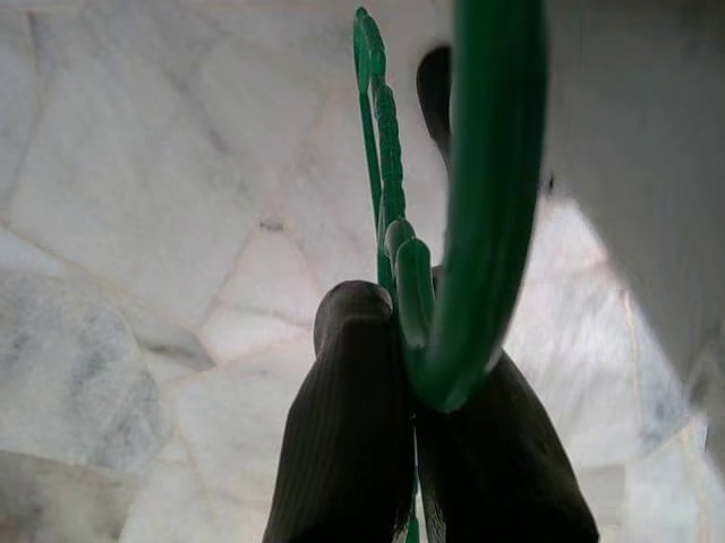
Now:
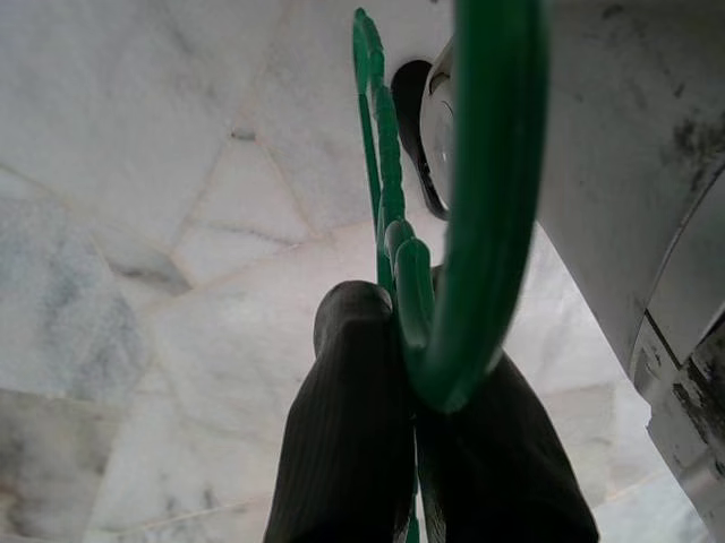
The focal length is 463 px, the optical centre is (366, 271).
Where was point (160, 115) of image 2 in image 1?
[193, 206]
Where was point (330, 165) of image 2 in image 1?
[354, 256]
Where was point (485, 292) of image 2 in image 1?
on the gripper
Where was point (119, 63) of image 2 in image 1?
[157, 158]
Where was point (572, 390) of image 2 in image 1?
[587, 470]
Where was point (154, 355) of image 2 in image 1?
[175, 426]
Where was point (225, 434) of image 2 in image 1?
[242, 504]
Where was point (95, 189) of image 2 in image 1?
[127, 270]
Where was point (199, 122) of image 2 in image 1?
[230, 213]
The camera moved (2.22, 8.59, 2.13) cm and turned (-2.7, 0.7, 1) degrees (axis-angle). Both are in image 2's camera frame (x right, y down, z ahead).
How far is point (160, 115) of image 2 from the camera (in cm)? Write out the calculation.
In image 1: (193, 206)
Lens distortion: small
Without the rotation = (193, 206) rotated by (2.7, -0.7, -1) degrees = (184, 186)
Shift in y = 186 − 115 = 71 px
Pixels from centre = 186 − 271 = -85 px
Depth = (focal length × move down − pixels from centre × move ahead) ÷ shift = (463 × 8.59 − (-85) × 2.13) ÷ 71 = (3977.17 − (-181.05)) ÷ 71 = 4158.22 ÷ 71 = 58.6 cm
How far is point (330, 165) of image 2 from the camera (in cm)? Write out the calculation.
In image 1: (354, 256)
Lens distortion: small
Without the rotation = (354, 256) rotated by (2.7, -0.7, -1) degrees = (348, 234)
Shift in y = 234 − 165 = 69 px
Pixels from centre = 234 − 271 = -37 px
Depth = (focal length × move down − pixels from centre × move ahead) ÷ shift = (463 × 8.59 − (-37) × 2.13) ÷ 69 = (3977.17 − (-78.81)) ÷ 69 = 4055.98 ÷ 69 = 58.8 cm
